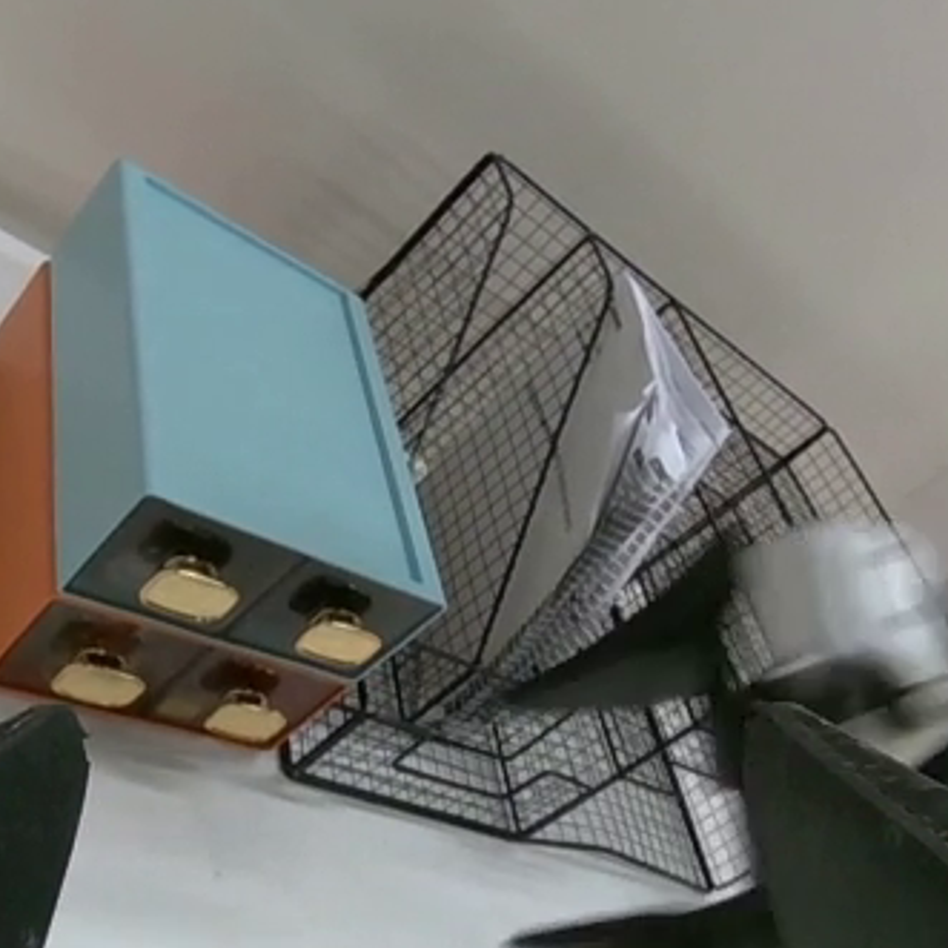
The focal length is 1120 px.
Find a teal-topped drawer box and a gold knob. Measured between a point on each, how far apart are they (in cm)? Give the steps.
Teal-topped drawer box: at (233, 491), depth ≈ 46.4 cm
Gold knob: at (93, 677), depth ≈ 49.2 cm
Difference in the image plane ≈ 10.4 cm
Depth difference = 49.2 - 46.4 = 2.8 cm
Distance = √(difference in the image plane² + depth difference²) = √(10.4² + 2.8²) = 10.8 cm
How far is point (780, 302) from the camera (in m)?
0.889
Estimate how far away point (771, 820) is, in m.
0.137
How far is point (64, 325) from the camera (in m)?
0.540
